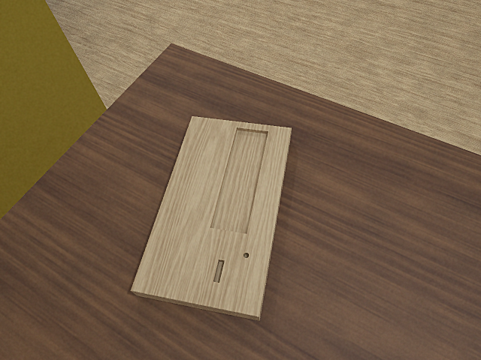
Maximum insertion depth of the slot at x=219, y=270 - 0.006 m
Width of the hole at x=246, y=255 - 0.005 m
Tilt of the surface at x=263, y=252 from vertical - 90°
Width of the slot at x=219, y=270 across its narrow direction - 0.006 m
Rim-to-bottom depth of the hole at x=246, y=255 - 0.006 m
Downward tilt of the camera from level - 59°
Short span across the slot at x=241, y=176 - 0.037 m
